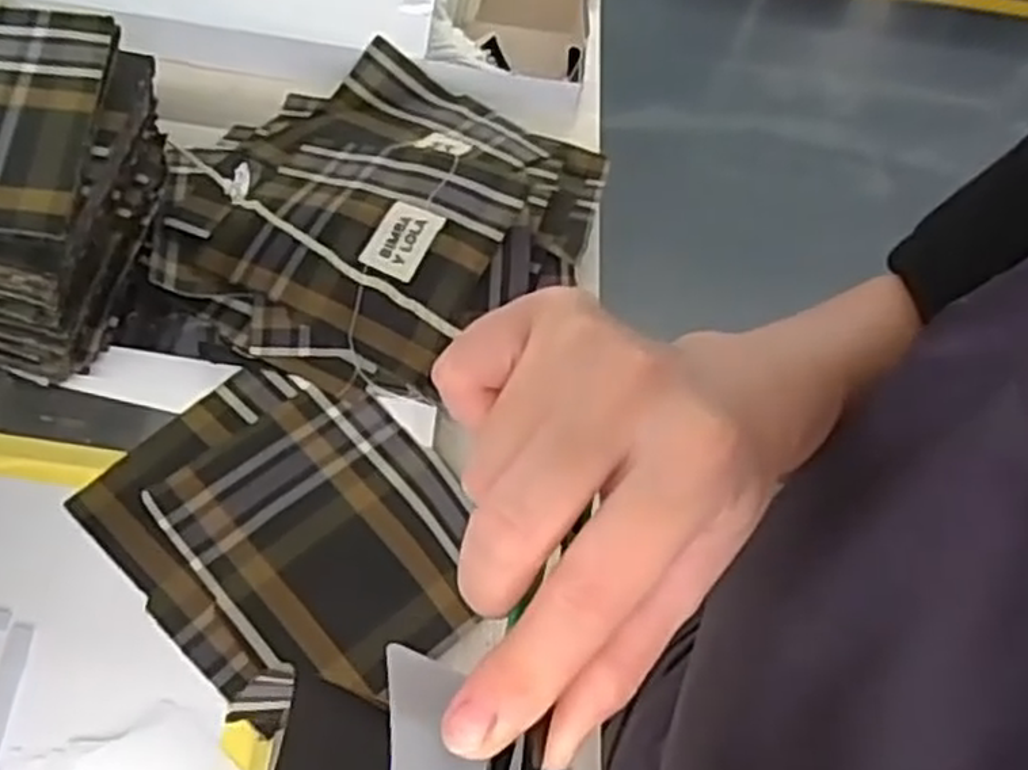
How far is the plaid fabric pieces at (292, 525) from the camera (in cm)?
50.9
